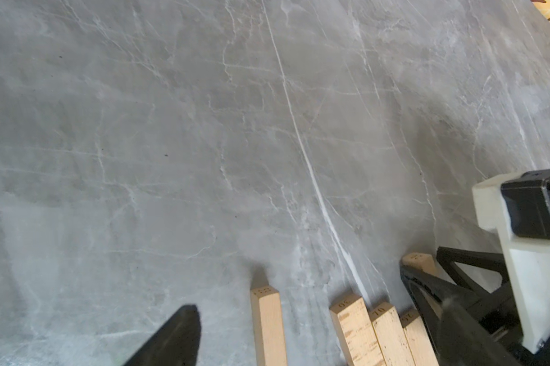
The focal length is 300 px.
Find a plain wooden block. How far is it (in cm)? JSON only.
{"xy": [351, 320], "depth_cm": 23.0}
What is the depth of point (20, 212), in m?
0.17
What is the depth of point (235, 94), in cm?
23.8
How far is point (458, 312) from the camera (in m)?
0.09
